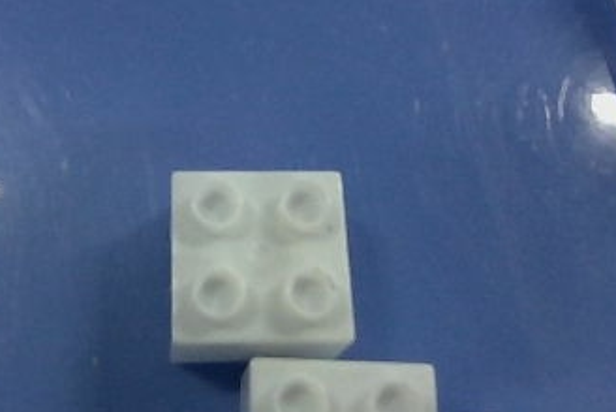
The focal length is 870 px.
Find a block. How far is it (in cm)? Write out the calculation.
Pixel: (261, 283)
Opposite edges: (262, 172), (262, 354)
Size in the image = 354 - 172 = 182 px
Real size ~ 3.3 cm
Distance from the camera = focal length * real size / size in the image = 870 * 3.3 / 182 = 15.8 cm
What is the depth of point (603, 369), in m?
0.173
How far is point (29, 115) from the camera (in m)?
0.189
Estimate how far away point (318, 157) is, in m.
0.188
